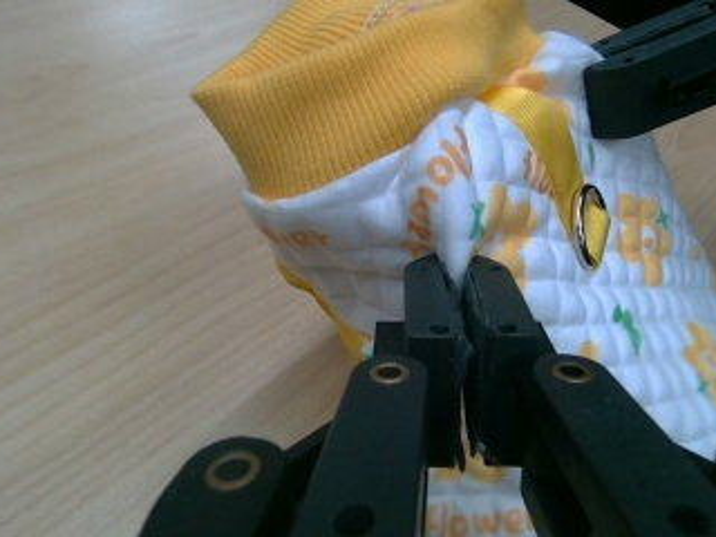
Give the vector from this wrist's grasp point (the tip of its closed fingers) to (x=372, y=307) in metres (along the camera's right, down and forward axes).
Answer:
(-0.016, 0.003, 0.017)

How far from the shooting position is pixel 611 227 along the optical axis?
140mm

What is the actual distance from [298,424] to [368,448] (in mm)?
137

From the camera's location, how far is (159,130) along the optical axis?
0.897 feet

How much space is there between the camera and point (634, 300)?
136mm

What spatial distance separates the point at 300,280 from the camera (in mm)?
152

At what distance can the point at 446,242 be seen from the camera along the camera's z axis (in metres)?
0.098

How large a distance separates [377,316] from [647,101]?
0.324ft

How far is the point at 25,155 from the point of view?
25.4 cm

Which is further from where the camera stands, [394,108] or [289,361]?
[289,361]

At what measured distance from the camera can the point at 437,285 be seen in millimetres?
90

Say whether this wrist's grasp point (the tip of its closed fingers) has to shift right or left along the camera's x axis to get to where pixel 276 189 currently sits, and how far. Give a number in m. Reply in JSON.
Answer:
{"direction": "left", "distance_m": 0.039}

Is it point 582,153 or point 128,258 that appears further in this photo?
point 128,258

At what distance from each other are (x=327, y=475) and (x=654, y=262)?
0.446 ft

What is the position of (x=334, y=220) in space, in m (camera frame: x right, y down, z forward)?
(-0.005, -0.010, 0.107)

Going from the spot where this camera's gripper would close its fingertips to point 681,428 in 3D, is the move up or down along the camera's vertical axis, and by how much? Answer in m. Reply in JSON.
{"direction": "down", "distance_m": 0.033}

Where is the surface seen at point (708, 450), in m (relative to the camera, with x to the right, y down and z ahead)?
(0.091, 0.048, 0.118)

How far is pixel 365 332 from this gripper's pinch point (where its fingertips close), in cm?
3.1

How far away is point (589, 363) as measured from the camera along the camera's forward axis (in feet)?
0.210

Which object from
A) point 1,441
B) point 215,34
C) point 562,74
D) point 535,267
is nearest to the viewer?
point 535,267

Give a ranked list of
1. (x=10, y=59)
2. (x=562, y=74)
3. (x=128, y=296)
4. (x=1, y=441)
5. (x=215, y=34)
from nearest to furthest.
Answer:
(x=562, y=74) → (x=1, y=441) → (x=128, y=296) → (x=10, y=59) → (x=215, y=34)

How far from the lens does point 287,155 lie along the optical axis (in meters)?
0.110

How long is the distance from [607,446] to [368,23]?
0.110 meters

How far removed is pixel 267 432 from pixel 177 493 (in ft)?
0.433

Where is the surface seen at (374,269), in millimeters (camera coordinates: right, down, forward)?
(4, 0, 117)

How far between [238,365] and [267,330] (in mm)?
19

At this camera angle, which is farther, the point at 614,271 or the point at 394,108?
the point at 614,271
